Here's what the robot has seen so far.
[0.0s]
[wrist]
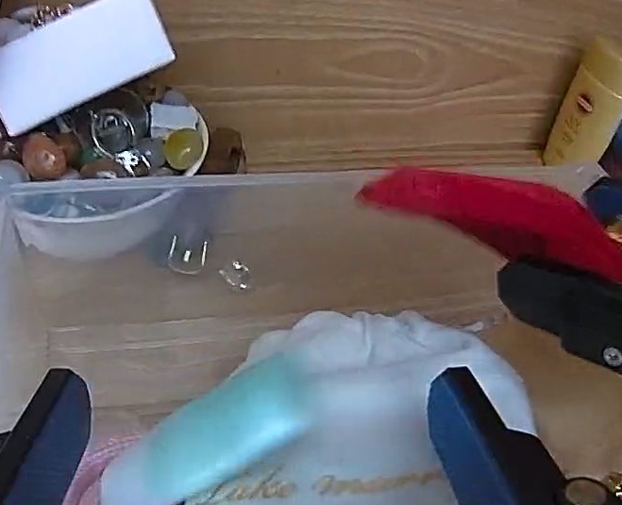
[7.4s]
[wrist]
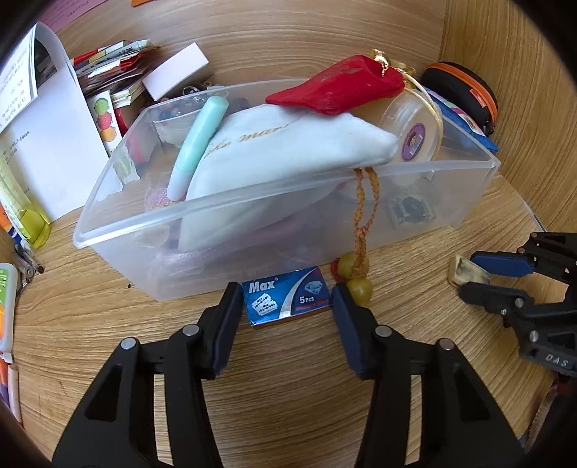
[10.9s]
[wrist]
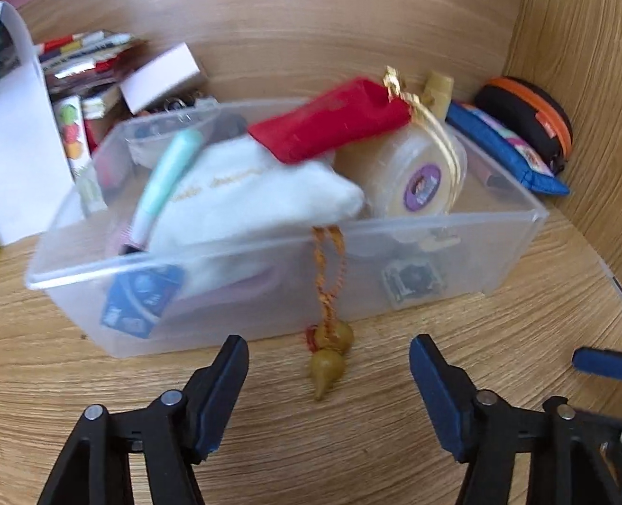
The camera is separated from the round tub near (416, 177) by 13.0 cm.
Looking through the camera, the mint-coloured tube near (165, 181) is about 12.8 cm away.
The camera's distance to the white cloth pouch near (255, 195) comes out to 9.6 cm.
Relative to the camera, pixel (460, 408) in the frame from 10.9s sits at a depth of 6.4 cm.
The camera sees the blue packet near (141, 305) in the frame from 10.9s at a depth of 10.3 cm.
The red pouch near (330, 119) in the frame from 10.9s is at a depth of 9.7 cm.
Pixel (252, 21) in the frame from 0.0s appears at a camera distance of 28.1 cm.
